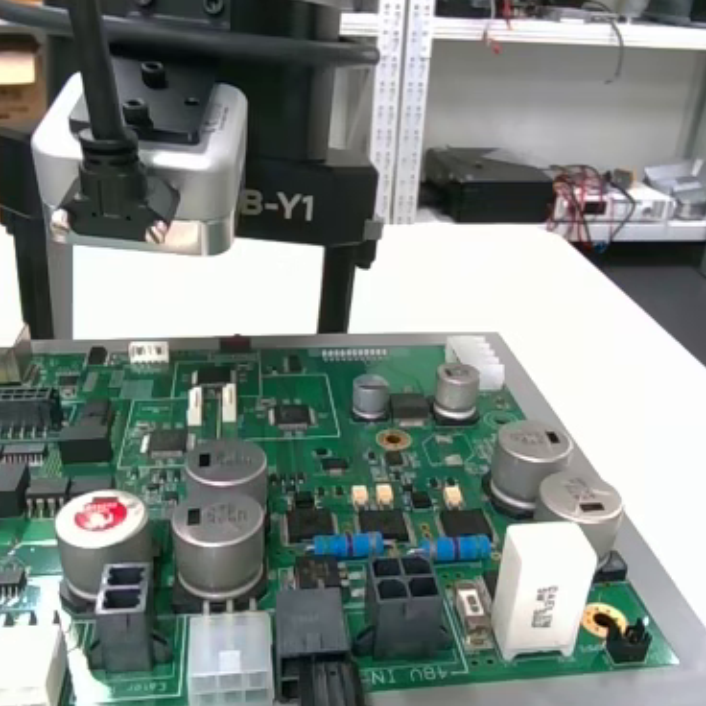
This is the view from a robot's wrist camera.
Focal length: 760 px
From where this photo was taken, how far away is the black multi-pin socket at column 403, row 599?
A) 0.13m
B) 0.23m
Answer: A
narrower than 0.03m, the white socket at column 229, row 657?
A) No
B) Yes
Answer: B
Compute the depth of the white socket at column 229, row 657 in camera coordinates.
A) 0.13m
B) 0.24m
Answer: A
